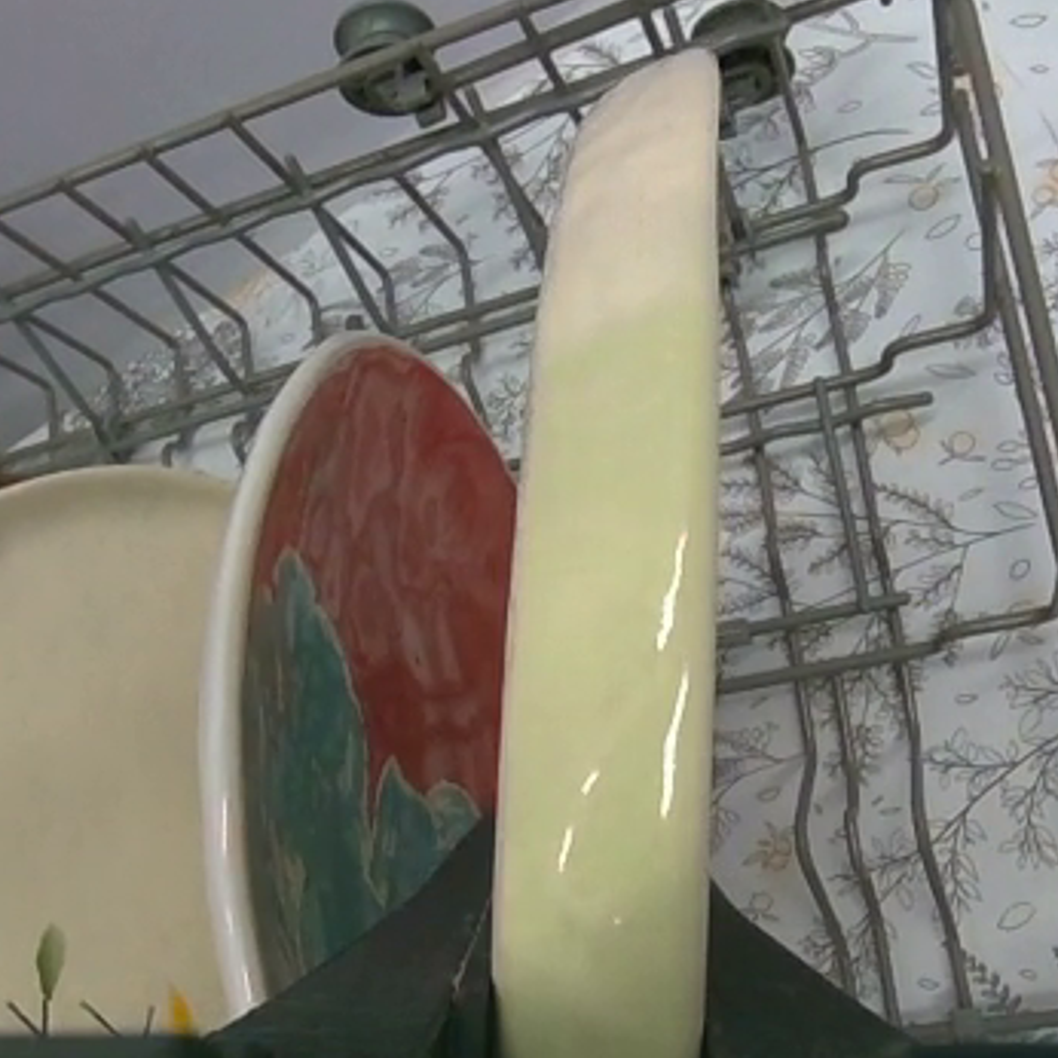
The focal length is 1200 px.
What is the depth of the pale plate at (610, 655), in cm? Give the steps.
True size: about 1.5 cm
Edge pixels: (506, 728), (711, 734)
Size in pixels = sqrt((711 - 506)^2 + (734 - 728)^2) = 205 px
Distance from the camera = focal length * true size / size in pixels = 1200 * 1.5 / 205 = 8.8 cm
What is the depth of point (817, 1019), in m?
0.083
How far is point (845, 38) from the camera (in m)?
0.383
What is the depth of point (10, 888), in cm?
23.9
